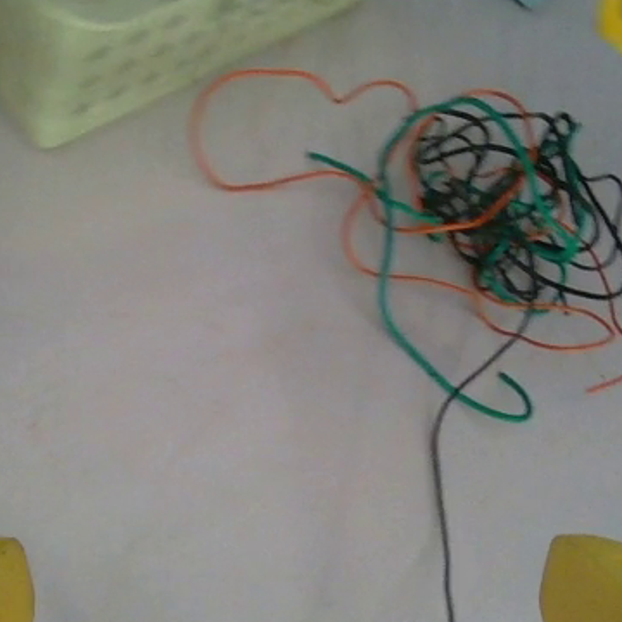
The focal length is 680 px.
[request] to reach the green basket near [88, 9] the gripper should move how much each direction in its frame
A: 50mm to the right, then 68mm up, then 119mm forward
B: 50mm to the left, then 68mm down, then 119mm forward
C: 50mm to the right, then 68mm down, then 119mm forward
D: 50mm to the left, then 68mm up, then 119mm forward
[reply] D
